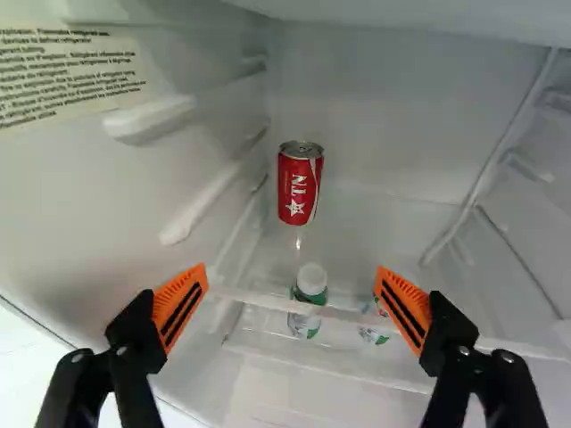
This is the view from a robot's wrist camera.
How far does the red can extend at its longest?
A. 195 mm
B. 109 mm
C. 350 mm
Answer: B
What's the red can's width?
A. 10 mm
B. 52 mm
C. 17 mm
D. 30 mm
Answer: B
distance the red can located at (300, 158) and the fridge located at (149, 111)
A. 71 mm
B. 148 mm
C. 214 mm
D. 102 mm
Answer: B
